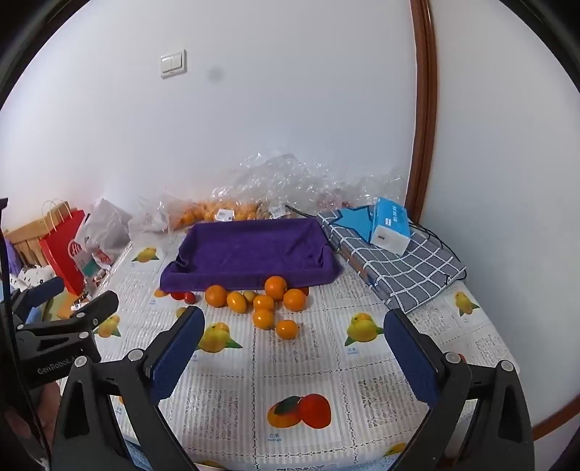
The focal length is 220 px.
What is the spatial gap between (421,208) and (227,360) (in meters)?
0.777

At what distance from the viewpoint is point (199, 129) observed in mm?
579

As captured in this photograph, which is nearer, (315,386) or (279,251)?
(315,386)

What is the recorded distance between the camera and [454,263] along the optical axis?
41.6 centimetres

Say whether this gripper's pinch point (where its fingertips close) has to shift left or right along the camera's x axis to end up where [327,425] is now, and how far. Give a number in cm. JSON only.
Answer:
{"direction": "right", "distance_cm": 4.1}

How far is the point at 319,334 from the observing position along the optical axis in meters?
0.341

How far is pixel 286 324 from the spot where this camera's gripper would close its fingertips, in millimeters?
218

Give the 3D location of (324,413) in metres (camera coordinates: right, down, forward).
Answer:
(0.039, 0.217, 0.229)

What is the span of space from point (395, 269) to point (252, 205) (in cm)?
43.6

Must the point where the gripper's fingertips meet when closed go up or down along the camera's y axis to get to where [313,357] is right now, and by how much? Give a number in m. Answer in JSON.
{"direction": "down", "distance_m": 0.129}

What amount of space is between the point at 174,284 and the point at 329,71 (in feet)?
2.320

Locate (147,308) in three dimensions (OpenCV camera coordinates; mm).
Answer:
(-295, 126, 366)

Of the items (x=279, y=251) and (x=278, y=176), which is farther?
(x=278, y=176)

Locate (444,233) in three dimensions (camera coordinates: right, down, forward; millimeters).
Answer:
(497, -43, 617)

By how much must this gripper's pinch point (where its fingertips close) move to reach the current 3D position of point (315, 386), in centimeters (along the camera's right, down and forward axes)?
(2.8, 15.6, 13.4)

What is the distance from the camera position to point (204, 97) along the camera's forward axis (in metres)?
0.524

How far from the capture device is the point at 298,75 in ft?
1.698

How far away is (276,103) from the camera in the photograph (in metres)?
0.563

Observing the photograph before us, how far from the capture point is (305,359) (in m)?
0.300

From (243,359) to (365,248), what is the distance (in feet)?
1.077

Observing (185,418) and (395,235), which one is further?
(395,235)

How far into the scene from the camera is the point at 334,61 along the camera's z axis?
492 millimetres

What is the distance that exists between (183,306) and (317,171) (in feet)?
1.765

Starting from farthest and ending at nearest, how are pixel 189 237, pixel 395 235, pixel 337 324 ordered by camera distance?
pixel 189 237
pixel 395 235
pixel 337 324

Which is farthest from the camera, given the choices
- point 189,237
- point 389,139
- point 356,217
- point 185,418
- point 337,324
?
point 389,139

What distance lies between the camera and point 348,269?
47.2 centimetres

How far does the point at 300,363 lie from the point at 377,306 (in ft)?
0.593
